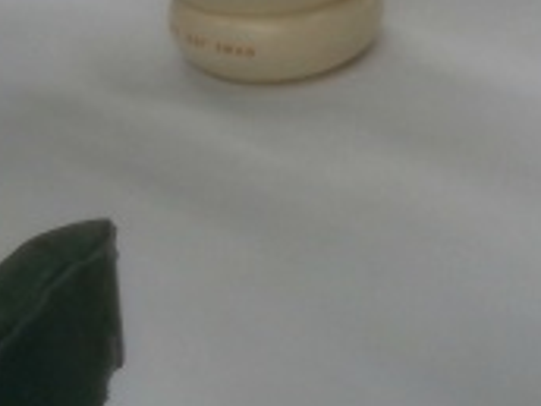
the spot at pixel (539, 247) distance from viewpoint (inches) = 8.5
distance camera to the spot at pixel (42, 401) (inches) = 2.9
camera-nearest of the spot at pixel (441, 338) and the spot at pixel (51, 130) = spot at pixel (441, 338)
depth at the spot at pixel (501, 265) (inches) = 8.3
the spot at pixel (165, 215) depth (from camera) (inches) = 9.7
